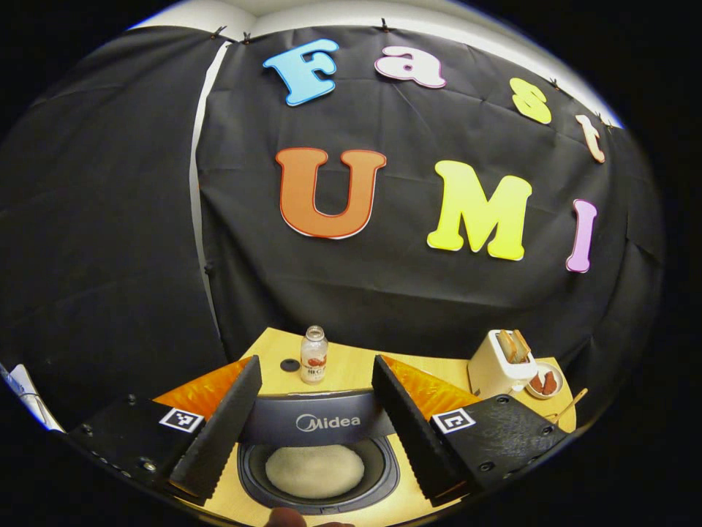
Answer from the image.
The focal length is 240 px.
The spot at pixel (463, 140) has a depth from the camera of 52.3 cm.
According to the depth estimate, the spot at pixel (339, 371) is 54.2 cm from the camera.
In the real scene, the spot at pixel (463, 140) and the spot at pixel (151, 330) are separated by 114.6 cm, point to point.
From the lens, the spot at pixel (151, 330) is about 50.8 cm away.
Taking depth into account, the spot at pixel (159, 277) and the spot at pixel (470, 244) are 93.4 cm apart.
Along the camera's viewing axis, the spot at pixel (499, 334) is 48.4 cm out.
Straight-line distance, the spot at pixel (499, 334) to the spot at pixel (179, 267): 96.4 cm.
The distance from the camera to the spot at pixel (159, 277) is 53.6 cm.
